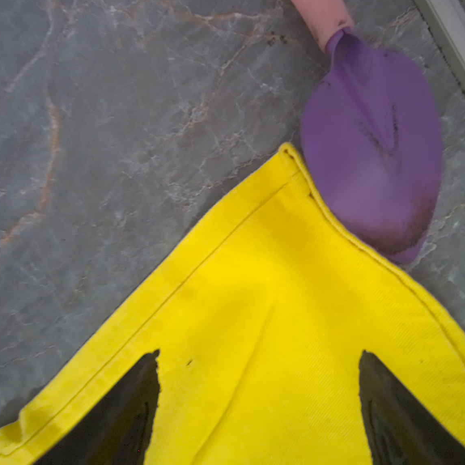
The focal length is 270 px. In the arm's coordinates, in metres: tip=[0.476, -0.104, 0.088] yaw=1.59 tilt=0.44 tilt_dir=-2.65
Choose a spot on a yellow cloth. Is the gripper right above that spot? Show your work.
Yellow cloth: at (268, 300)
Where the gripper would land: (280, 298)
Error right in the picture ≈ -0.007 m
Error up in the picture ≈ -0.002 m
Picture right, in the arm's axes = (cos(yaw), sin(yaw)) = (cos(1.59), sin(1.59)) = (-0.019, 1.000)
Picture up, in the arm's axes = (-sin(yaw), cos(yaw)) = (-1.000, -0.019)
Move = error right · picture right + error up · picture up = -0.007 · (-0.019, 1.000) + (-0.002) · (-1.000, -0.019) = (0.002, -0.007) m
New position = tip + move = (0.476, -0.104) + (0.002, -0.007) = (0.478, -0.111) m
Distance to move = √(0.002² + (-0.007)²) = 0.007 m
Lined up (within 0.02 m)? 0.007 < 0.02, so yes
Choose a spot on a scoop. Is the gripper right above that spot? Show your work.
Scoop: at (370, 118)
Where the gripper would land: (280, 298)
Error right in the picture ≈ 0.045 m
Error up in the picture ≈ 0.091 m
Picture right, in the arm's axes = (cos(yaw), sin(yaw)) = (cos(1.59), sin(1.59)) = (-0.019, 1.000)
Picture up, in the arm's axes = (-sin(yaw), cos(yaw)) = (-1.000, -0.019)
Move = error right · picture right + error up · picture up = 0.045 · (-0.019, 1.000) + 0.091 · (-1.000, -0.019) = (-0.092, 0.043) m
New position = tip + move = (0.476, -0.104) + (-0.092, 0.043) = (0.384, -0.061) m
Distance to move = √((-0.092)² + 0.043²) = 0.102 m
Lined up (within 0.02 m)? 0.102 ≥ 0.02, so no
